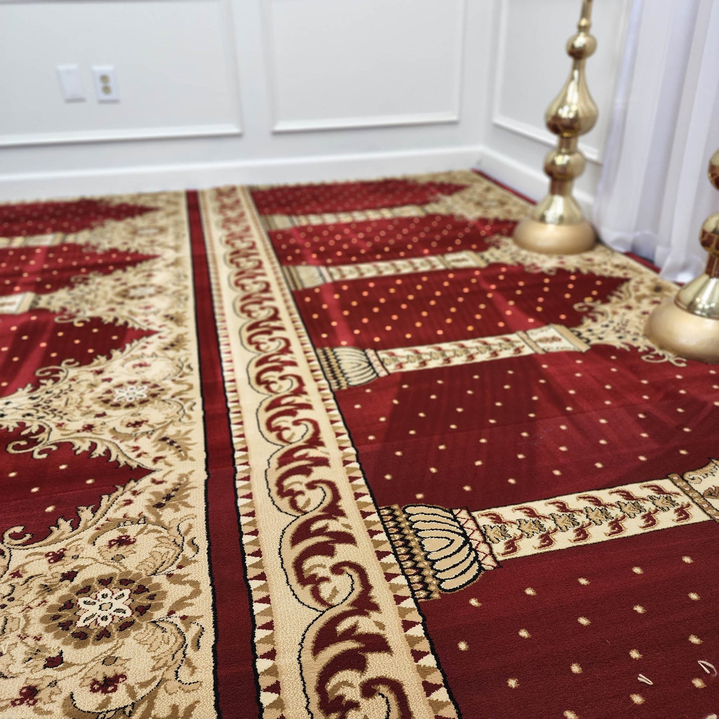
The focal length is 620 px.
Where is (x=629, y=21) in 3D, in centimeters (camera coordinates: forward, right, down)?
(187, 81, -102)

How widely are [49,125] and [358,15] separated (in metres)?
1.40

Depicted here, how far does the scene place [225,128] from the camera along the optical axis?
9.10ft

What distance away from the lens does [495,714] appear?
0.70 metres

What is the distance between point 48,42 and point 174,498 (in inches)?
91.1

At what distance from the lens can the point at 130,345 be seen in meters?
1.53

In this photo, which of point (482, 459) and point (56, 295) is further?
point (56, 295)

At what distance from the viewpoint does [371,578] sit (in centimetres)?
88

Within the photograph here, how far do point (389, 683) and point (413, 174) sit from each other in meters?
2.63

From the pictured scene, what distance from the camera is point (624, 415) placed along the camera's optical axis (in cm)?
122

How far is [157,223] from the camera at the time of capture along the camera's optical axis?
240 cm

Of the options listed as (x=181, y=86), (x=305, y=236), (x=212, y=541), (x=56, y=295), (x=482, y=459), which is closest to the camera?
(x=212, y=541)

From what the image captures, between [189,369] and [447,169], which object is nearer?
[189,369]

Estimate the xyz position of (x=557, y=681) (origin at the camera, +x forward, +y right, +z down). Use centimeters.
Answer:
(74, 23, 38)

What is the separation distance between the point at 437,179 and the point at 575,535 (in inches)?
89.8

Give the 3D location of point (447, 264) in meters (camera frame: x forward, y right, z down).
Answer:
(1.98, 0.28, -0.30)

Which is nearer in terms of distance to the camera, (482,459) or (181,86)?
(482,459)

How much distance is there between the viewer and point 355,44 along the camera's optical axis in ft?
9.04

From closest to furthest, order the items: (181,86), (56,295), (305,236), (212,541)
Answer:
(212,541) → (56,295) → (305,236) → (181,86)

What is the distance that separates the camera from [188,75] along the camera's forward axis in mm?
2670

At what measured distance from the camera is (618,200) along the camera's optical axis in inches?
78.5

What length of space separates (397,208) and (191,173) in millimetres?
991

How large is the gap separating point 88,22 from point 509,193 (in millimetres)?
1869
